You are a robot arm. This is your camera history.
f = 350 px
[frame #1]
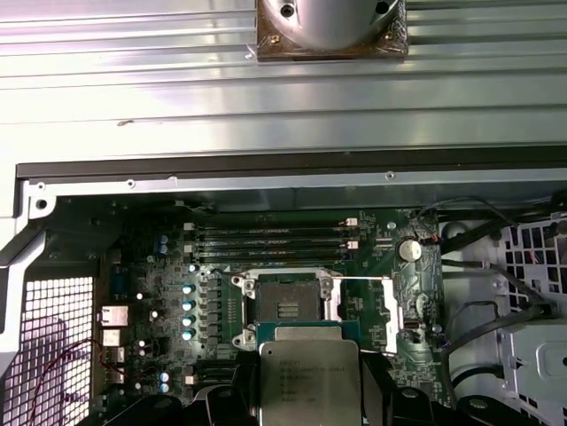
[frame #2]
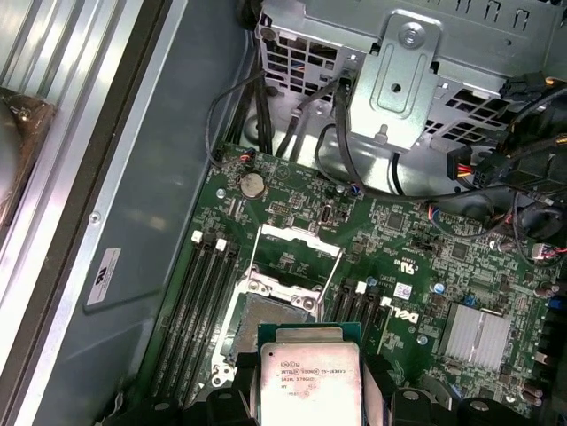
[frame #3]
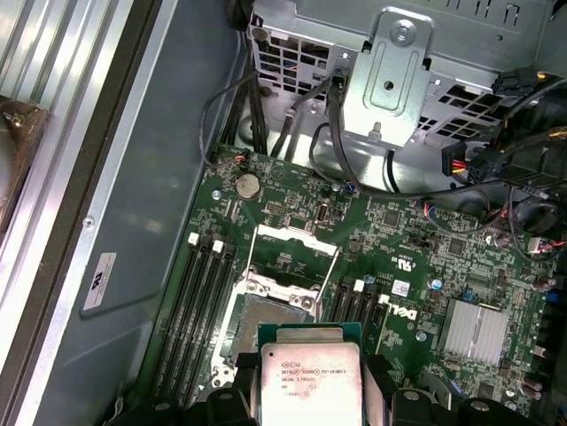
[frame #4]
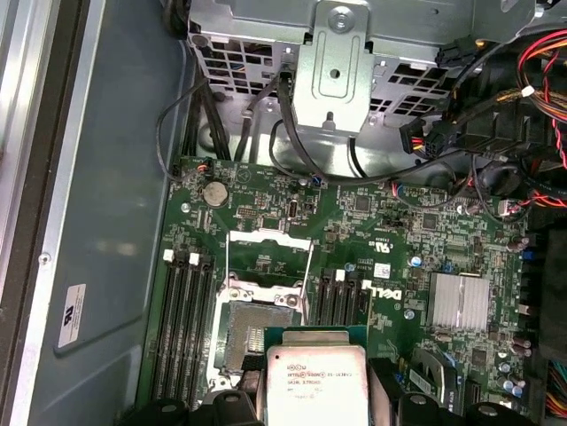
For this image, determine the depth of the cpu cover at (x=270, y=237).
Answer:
About 29.1cm
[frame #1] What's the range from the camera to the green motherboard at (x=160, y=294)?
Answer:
About 32.8cm
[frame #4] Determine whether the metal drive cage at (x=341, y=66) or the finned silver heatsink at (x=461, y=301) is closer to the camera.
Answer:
The metal drive cage
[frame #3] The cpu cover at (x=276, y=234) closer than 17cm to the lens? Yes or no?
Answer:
No
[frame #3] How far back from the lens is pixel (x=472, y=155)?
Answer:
About 25.9cm
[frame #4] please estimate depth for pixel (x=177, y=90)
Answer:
About 29.0cm
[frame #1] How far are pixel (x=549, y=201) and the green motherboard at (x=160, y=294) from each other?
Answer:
About 36.4cm
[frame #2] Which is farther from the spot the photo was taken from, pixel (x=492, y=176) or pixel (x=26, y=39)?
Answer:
Pixel (x=26, y=39)
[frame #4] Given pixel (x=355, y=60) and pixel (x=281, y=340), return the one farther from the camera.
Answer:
Pixel (x=355, y=60)
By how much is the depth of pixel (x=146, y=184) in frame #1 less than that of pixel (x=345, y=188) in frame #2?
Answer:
10.6cm
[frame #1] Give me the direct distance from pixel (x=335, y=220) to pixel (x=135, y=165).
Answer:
About 19.3cm
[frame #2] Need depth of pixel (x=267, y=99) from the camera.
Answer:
About 31.2cm
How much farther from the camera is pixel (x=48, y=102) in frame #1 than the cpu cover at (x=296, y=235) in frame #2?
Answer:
8.3cm
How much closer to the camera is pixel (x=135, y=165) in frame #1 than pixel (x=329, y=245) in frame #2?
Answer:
10.4cm
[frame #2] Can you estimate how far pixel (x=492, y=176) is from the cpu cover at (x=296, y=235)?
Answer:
About 14.7cm
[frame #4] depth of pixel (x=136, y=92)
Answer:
About 21.1cm
